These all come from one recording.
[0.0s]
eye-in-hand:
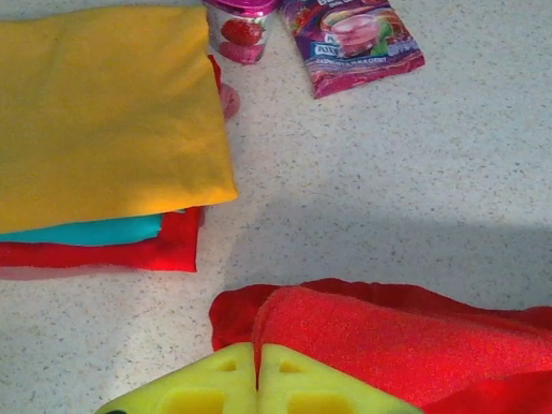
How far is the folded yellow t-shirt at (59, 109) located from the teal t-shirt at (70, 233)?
9.5 centimetres
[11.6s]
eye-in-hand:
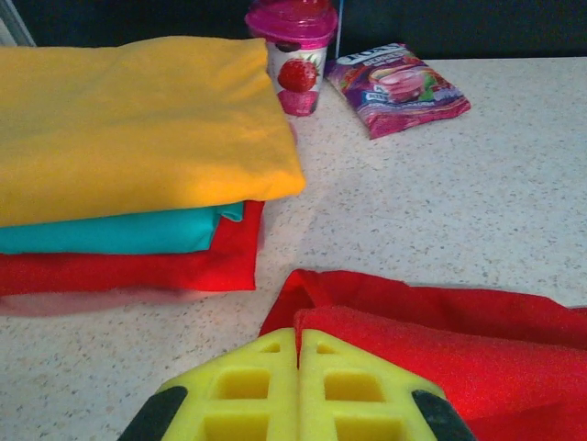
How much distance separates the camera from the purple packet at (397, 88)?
41.3 centimetres
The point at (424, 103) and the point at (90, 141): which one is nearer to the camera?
the point at (90, 141)
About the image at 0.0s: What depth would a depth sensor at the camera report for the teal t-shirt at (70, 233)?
31.7 centimetres
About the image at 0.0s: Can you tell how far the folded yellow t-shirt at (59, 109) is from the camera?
30.9 centimetres
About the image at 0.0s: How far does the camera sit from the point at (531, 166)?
44.9 centimetres
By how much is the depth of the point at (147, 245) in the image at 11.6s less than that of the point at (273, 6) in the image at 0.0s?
15.7 centimetres
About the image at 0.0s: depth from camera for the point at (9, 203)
27.4 centimetres
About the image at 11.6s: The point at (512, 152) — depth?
38.1 centimetres
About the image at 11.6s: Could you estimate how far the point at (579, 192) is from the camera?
34.6 centimetres
